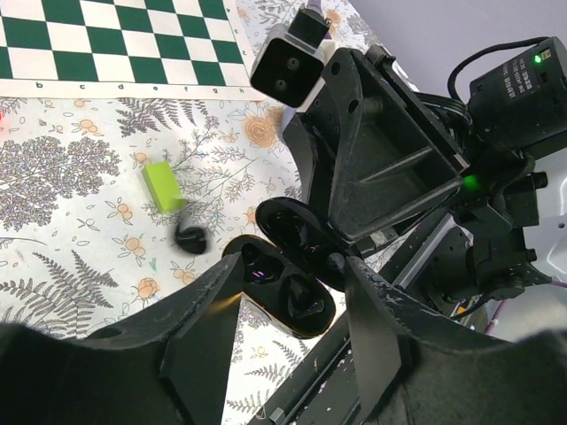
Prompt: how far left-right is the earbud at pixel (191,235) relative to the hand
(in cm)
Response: left by 10.5cm

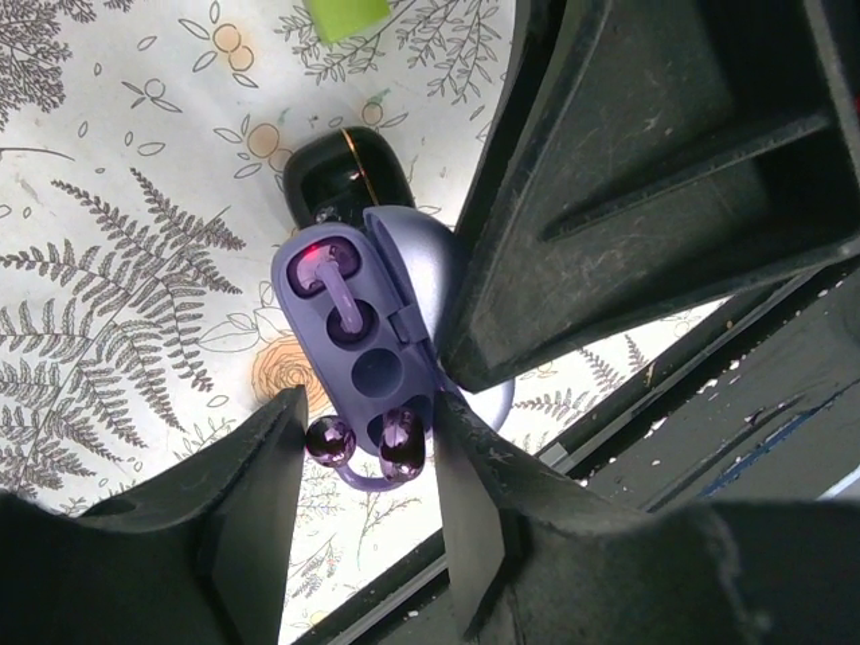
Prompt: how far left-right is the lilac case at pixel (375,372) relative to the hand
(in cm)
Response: right by 0.2cm

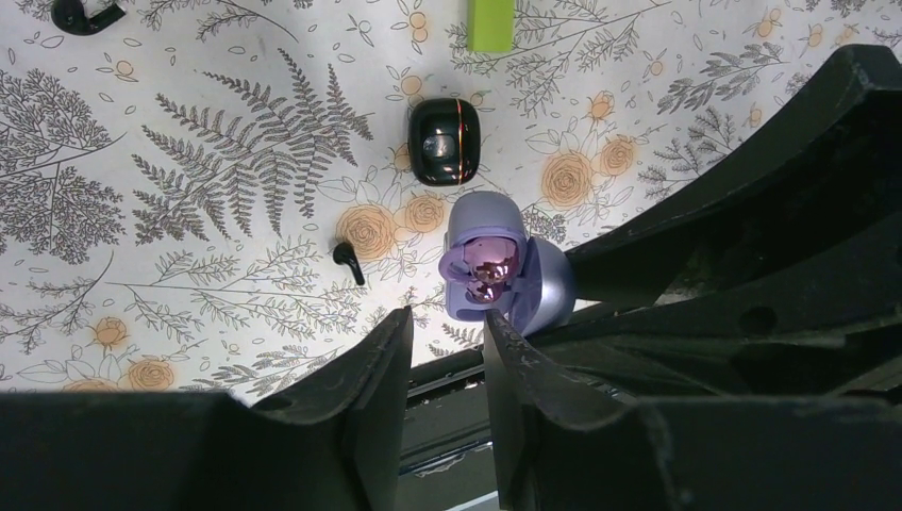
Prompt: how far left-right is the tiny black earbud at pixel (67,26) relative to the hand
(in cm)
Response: left by 18.9cm

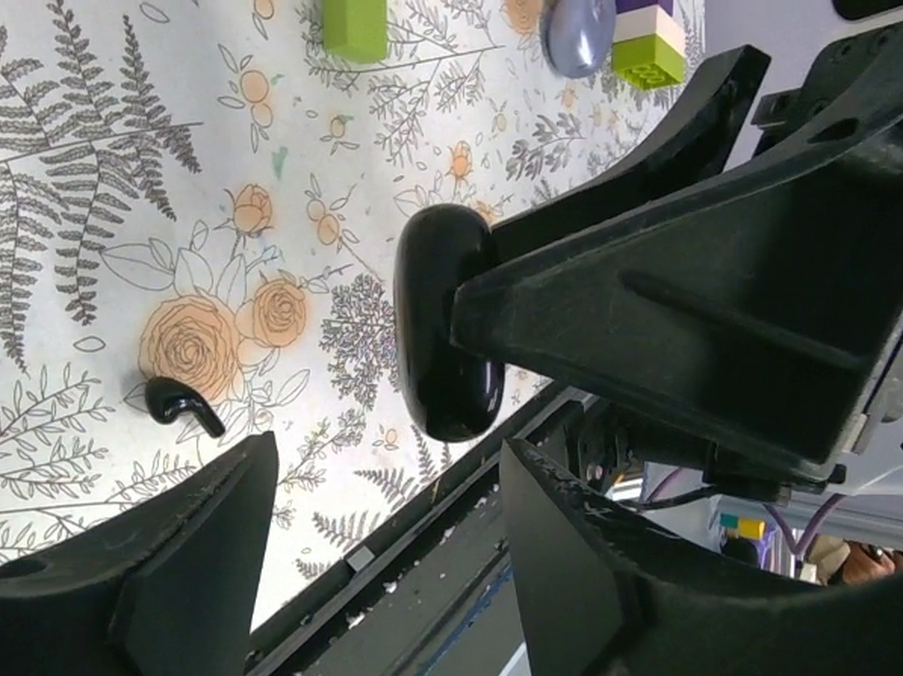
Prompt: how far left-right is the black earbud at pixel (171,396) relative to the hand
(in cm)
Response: left by 6.8cm

